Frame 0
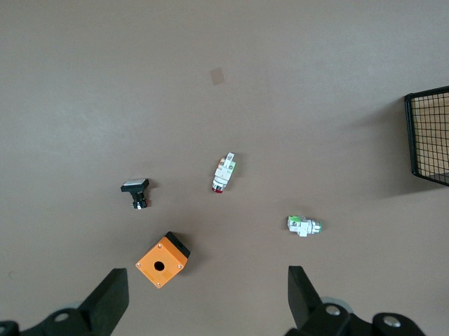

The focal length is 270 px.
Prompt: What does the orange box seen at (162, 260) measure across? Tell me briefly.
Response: Around 95 mm across.

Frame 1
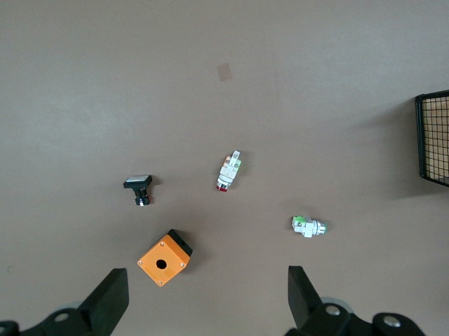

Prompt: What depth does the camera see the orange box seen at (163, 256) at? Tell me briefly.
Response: Depth: 543 mm.

